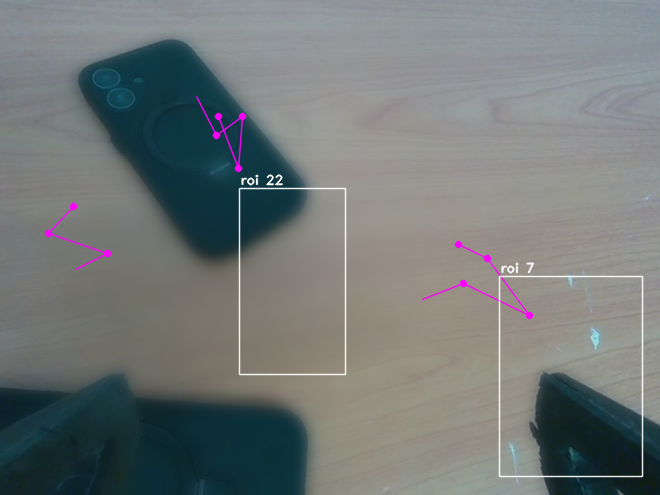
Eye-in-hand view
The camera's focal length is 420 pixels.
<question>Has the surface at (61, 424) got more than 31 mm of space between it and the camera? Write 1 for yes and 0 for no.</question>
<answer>1</answer>
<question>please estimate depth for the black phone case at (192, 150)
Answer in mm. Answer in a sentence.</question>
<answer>I'd say 245 mm.</answer>
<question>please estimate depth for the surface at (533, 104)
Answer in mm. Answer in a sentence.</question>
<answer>It's roughly 341 mm from the lens.</answer>
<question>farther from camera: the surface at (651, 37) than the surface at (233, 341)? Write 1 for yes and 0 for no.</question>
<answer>1</answer>
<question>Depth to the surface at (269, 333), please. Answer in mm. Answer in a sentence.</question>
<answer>Its depth is about 223 mm.</answer>
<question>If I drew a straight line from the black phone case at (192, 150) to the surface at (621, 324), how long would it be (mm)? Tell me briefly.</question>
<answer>291 mm</answer>
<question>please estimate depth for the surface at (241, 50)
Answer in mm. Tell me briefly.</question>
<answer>Approximately 303 mm.</answer>
